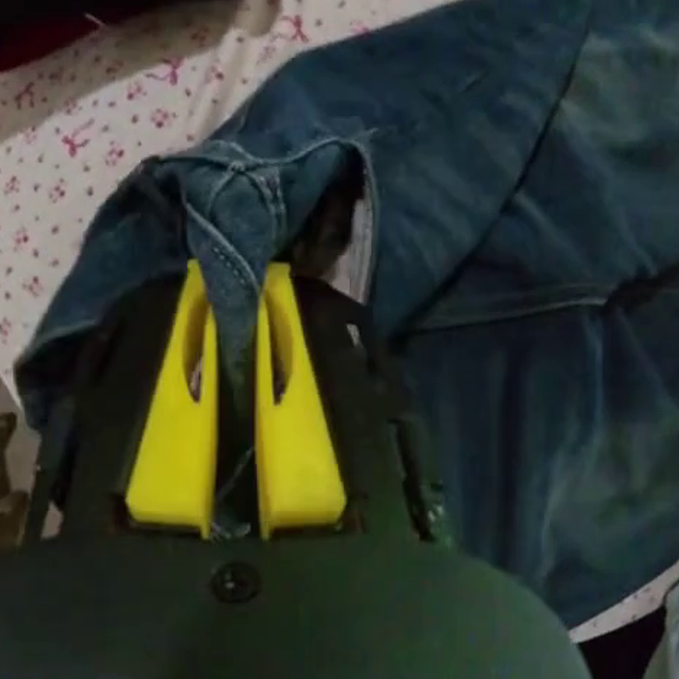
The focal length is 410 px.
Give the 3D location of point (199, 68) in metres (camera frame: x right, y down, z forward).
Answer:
(-0.095, -0.196, 0.241)

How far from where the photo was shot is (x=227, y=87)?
243 mm

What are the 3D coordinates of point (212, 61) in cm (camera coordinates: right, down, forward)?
(-8.5, -20.1, 24.1)

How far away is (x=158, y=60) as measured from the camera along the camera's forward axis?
0.785 feet

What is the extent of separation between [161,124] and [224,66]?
6.4 centimetres

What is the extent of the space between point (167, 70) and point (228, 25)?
60mm

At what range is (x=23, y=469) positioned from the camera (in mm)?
1028

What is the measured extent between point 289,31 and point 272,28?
0.045 ft

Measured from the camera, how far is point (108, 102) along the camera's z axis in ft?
0.79

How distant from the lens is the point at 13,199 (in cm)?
24.2

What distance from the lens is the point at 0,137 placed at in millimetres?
238

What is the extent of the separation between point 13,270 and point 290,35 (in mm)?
283

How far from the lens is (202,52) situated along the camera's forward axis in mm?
241

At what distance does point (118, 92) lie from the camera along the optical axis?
240 mm

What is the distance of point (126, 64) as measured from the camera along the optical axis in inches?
9.39

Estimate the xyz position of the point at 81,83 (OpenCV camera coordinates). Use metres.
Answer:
(-0.200, -0.203, 0.238)

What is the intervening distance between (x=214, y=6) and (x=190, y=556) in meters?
0.35
